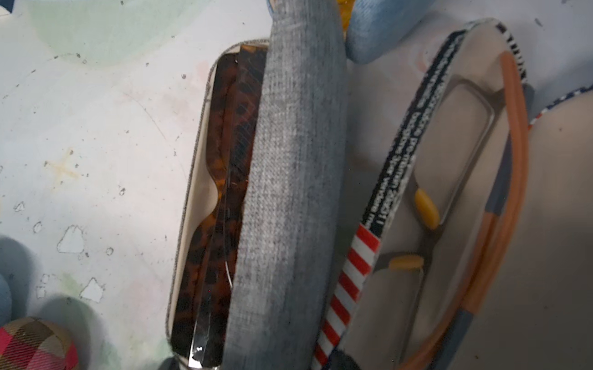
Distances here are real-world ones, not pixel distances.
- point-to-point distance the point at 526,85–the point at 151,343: 229 millimetres
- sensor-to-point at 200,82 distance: 195 millimetres
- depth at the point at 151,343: 166 millimetres
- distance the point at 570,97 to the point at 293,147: 142 millimetres
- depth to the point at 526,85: 160 millimetres
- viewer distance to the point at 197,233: 145 millimetres
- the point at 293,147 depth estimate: 92 millimetres
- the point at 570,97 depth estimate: 158 millimetres
